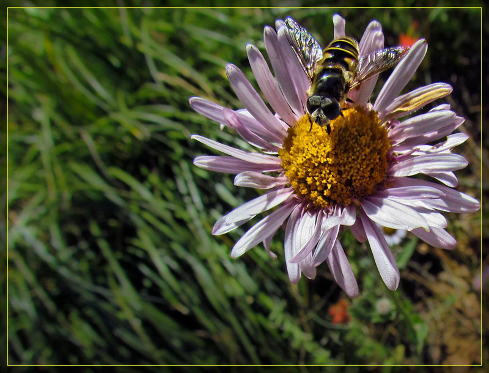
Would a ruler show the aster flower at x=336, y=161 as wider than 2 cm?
Yes.
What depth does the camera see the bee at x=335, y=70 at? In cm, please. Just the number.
8.1
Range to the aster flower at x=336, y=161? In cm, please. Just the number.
8.3
